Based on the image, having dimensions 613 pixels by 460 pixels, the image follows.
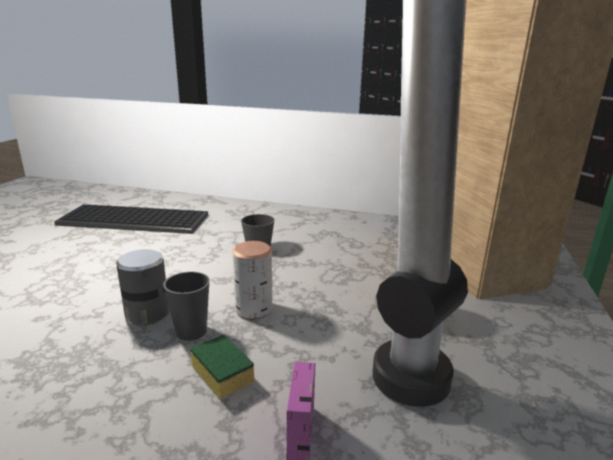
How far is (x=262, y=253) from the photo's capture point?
0.733 meters

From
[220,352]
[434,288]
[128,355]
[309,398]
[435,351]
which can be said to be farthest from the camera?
[128,355]

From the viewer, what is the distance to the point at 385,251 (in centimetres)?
103.5

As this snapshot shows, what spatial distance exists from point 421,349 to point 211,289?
0.437m

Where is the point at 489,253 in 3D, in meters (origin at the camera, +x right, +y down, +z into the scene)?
(0.330, 0.042, 0.809)

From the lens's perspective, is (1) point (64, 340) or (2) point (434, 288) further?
(1) point (64, 340)

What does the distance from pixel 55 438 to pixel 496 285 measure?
74.1 centimetres

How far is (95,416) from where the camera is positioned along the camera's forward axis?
0.567m

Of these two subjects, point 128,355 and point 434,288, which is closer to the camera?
point 434,288

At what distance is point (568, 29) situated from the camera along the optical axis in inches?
26.86

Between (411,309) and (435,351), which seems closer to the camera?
(411,309)

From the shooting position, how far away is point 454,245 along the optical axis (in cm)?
90.3

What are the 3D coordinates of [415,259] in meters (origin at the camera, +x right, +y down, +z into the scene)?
(0.132, 0.036, 0.540)

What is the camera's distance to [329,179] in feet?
4.138

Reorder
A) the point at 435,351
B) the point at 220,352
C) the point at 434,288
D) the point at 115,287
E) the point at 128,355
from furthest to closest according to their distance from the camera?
the point at 115,287 → the point at 128,355 → the point at 220,352 → the point at 435,351 → the point at 434,288

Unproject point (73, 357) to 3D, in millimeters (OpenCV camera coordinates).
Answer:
(-348, 191, 670)

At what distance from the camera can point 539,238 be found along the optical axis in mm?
831

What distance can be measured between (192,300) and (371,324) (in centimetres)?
30.1

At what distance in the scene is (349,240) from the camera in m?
1.088

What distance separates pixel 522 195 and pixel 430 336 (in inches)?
14.14

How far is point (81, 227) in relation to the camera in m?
1.130

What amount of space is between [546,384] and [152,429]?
53.9 cm

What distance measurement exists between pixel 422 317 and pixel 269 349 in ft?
0.871
